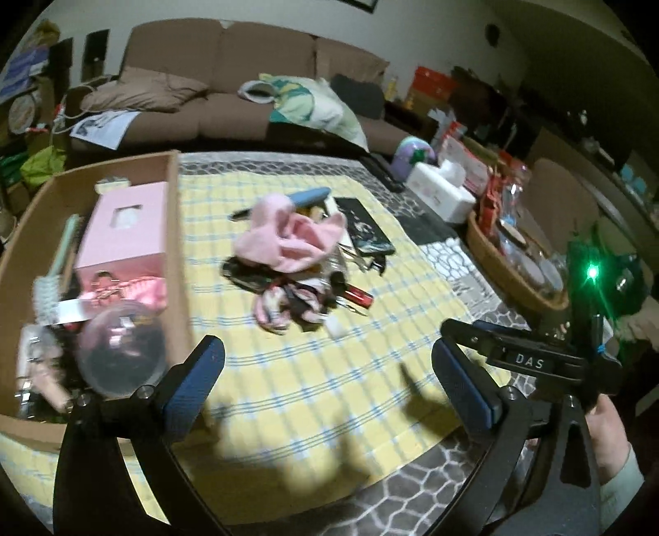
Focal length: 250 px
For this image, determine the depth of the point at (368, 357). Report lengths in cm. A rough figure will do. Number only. 26
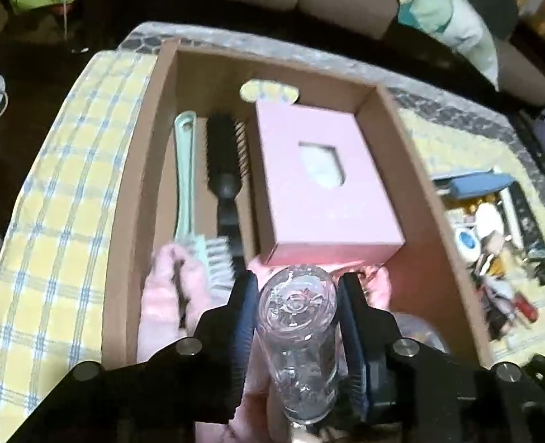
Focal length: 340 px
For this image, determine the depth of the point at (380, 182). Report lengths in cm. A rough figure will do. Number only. 31
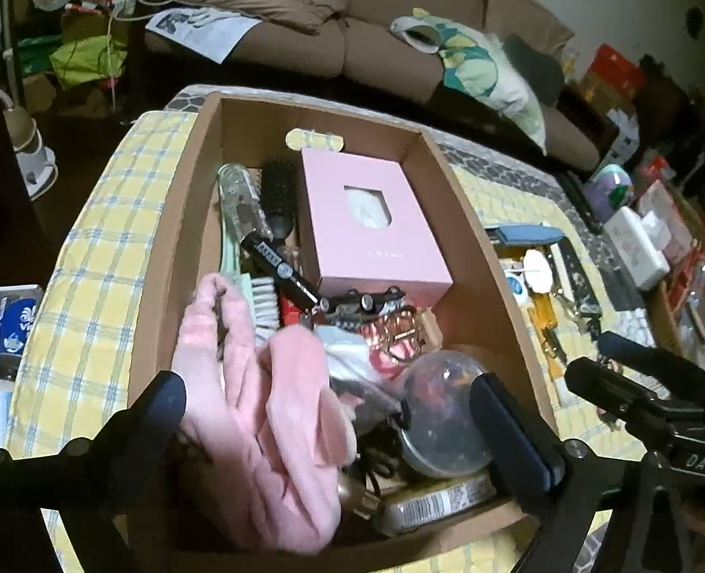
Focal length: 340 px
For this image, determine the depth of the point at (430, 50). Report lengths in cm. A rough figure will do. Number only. 95
